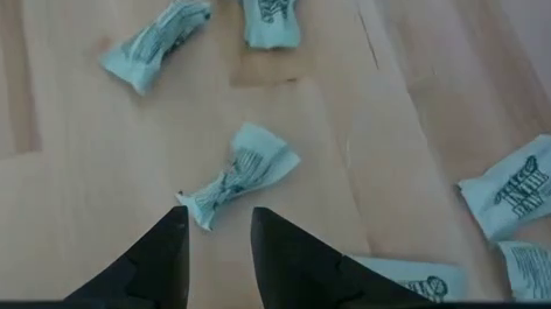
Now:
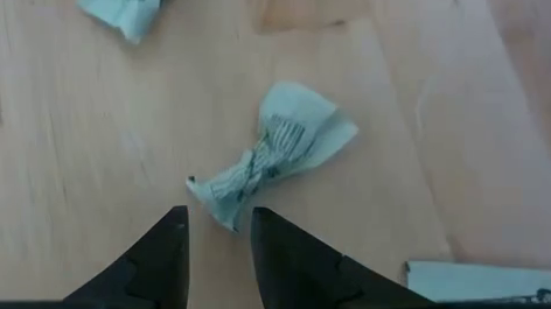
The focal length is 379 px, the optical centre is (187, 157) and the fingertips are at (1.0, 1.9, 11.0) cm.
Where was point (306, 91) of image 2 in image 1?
[264, 131]
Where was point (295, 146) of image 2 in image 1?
[255, 170]
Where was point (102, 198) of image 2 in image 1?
[115, 207]
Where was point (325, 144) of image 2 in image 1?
[276, 169]
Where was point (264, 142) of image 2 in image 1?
[233, 167]
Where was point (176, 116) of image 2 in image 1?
[169, 147]
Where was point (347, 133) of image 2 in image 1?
[292, 162]
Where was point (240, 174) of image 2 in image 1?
[215, 189]
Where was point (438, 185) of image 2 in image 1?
[361, 200]
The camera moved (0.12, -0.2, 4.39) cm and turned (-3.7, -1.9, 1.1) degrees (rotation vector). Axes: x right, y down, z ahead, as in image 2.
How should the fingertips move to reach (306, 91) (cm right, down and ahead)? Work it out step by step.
In image 1: (264, 131)
Lens distortion: small
Corrected for the turn = (264, 131) rotated by (3.7, 1.9, -1.1) degrees = (277, 104)
Disparity in x = 277 - 306 = -29 px
Pixels from centre = 277 - 187 = 90 px
Depth = (focal length * move right - pixels from centre * move ahead) / disparity = (379 * 0.12 - 90 * 4.39) / (-29) = (45.48 - 395.1) / (-29) = -349.62 / (-29) = 12.1 cm
Right of the camera = (x - centre x) * depth / focal length = (306 - 187) * 12.1 / 379 = 3.8 cm
Down from the camera = (y - centre y) * depth / focal length = (91 - 157) * 12.1 / 379 = -2.1 cm
Offset = (right, down, depth) - fingertips = (3.8, -2.1, 12.1) - (1.0, 1.9, 11.0) = (2.8, -4.0, 1.1) cm
Between the fingers? no
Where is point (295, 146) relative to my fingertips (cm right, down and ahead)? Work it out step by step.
In image 1: (255, 170)
Lens distortion: small
Corrected for the turn = (255, 170) rotated by (3.7, 1.9, -1.1) degrees = (268, 144)
Disparity in x = 268 - 295 = -27 px
Pixels from centre = 268 - 187 = 81 px
Depth = (focal length * move right - pixels from centre * move ahead) / disparity = (379 * 0.12 - 81 * 4.39) / (-27) = (45.48 - 355.59) / (-27) = -310.11 / (-27) = 11.5 cm
Right of the camera = (x - centre x) * depth / focal length = (295 - 187) * 11.5 / 379 = 3.3 cm
Down from the camera = (y - centre y) * depth / focal length = (146 - 157) * 11.5 / 379 = -0.3 cm
Offset = (right, down, depth) - fingertips = (3.3, -0.3, 11.5) - (1.0, 1.9, 11.0) = (2.3, -2.2, 0.5) cm
Between the fingers? no
